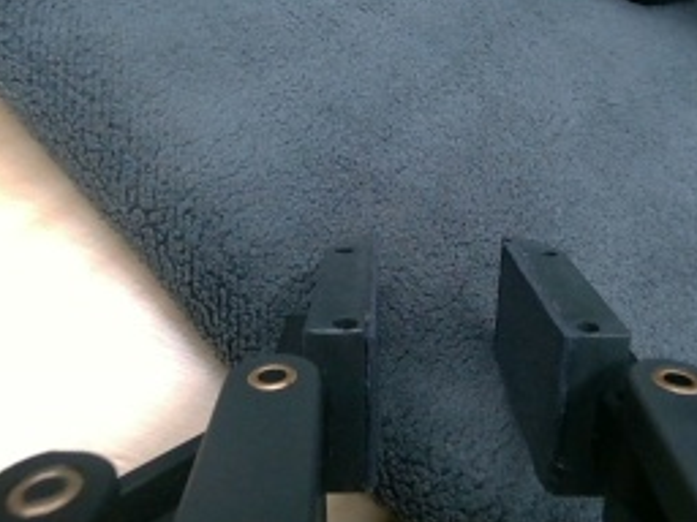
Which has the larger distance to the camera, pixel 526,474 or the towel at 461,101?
The towel at 461,101.
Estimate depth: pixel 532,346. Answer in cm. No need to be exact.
8 centimetres.
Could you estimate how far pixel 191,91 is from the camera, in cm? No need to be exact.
11 centimetres.
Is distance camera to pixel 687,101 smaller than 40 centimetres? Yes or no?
Yes.
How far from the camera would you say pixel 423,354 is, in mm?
95 millimetres.
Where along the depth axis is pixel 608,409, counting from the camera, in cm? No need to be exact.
7 centimetres.
